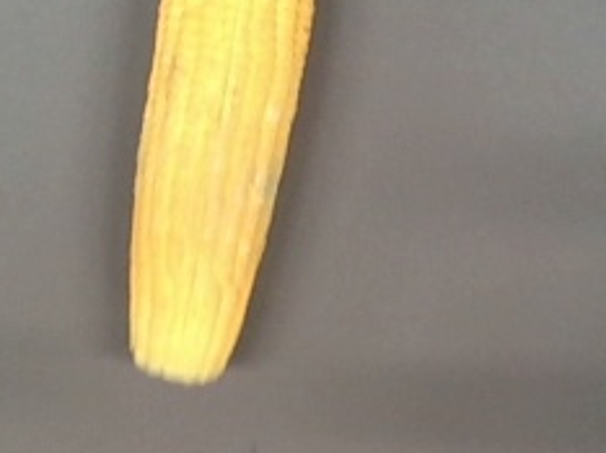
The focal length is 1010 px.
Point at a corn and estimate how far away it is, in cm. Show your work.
Pixel: (236, 6)
Edges: (139, 146), (280, 172)
Size in the image = sqrt((280 - 139)^2 + (172 - 146)^2) = 143 px
Real size ≈ 4.8 cm
Distance from the camera = focal length * real size / size in the image = 1010 * 4.8 / 143 = 33.9 cm
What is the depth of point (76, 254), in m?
0.386
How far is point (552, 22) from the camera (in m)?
0.361
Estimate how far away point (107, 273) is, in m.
0.388
